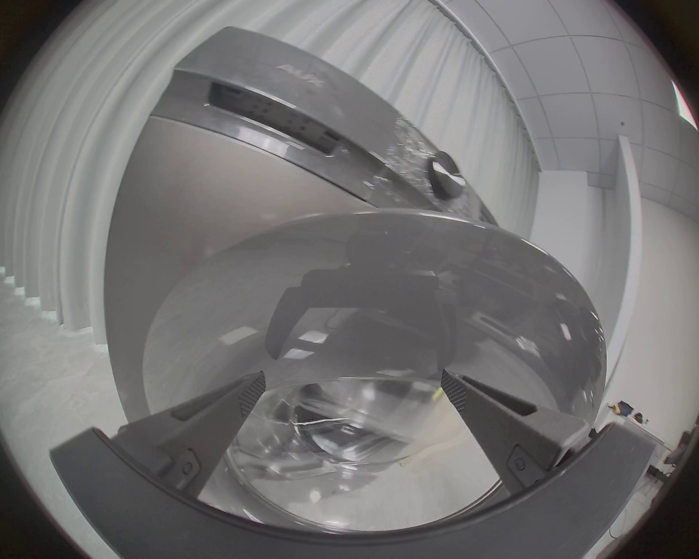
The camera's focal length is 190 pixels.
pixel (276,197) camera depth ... 5.7 inches
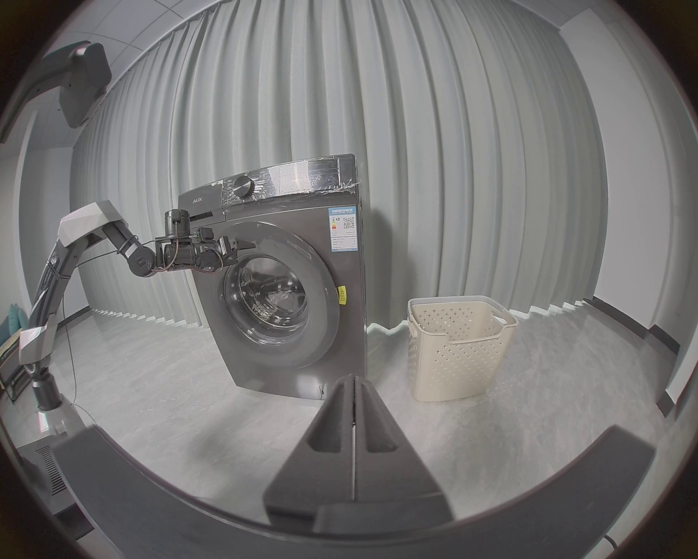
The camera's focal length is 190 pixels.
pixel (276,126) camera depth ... 31.4 inches
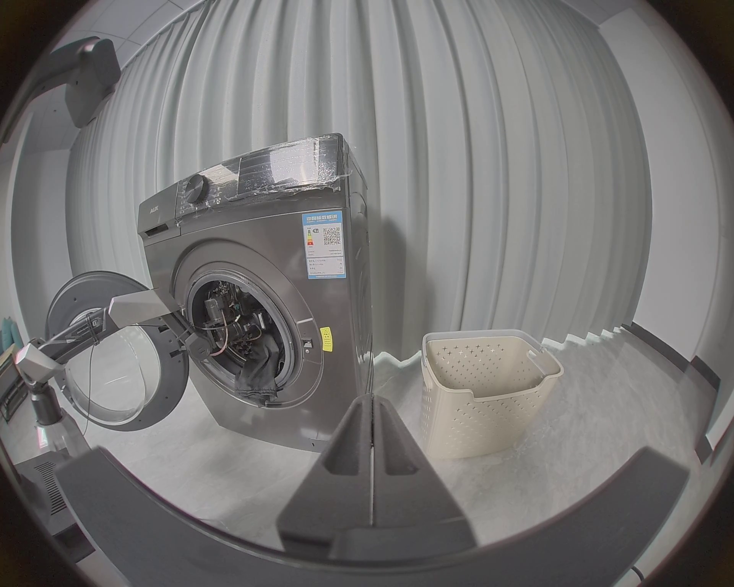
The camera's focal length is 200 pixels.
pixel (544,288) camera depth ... 33.3 inches
